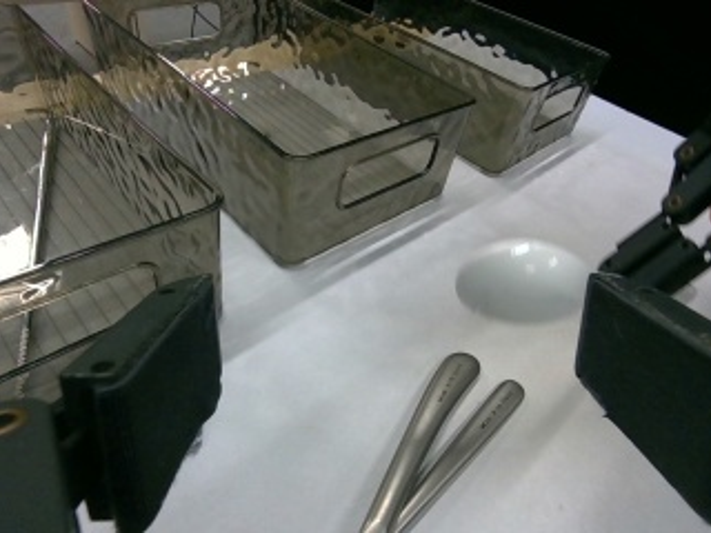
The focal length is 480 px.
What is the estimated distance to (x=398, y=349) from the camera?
0.256 metres

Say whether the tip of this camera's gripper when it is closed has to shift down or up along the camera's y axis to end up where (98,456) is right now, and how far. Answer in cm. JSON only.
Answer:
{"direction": "down", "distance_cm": 1.8}

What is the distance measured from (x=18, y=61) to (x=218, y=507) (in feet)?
1.099

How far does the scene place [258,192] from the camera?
268 millimetres

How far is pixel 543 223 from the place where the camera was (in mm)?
360

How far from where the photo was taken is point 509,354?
26.5 cm

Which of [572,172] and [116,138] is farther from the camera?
[572,172]

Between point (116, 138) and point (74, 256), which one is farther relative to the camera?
point (116, 138)

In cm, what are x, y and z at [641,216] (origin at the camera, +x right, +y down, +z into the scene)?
(23.2, -4.1, 38.7)

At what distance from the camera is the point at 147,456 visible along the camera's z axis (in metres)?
0.068

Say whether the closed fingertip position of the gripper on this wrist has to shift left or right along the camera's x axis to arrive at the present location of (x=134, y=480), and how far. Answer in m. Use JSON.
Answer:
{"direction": "left", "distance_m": 0.042}

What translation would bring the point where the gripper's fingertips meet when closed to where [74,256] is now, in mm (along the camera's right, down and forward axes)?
(-109, -11, 54)

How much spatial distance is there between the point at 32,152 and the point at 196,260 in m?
0.202

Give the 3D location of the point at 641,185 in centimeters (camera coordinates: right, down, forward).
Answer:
(25.4, -7.2, 42.3)

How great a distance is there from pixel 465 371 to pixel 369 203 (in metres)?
0.117

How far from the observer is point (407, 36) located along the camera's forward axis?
1.288ft

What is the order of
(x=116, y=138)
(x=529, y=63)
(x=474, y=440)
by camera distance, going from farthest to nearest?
(x=529, y=63) → (x=116, y=138) → (x=474, y=440)

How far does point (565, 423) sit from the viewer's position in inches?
9.40

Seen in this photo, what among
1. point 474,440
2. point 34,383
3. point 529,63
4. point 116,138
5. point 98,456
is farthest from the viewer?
point 529,63

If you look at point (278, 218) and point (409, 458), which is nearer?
point (409, 458)

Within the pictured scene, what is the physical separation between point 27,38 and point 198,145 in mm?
148

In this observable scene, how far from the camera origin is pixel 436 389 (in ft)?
0.783

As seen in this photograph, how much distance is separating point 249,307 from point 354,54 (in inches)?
9.05

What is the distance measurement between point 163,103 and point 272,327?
6.87 inches

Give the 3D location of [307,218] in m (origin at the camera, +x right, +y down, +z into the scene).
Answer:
(-0.026, -0.026, 0.267)

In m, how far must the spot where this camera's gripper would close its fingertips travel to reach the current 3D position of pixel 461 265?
0.207

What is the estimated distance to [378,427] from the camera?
0.222 metres
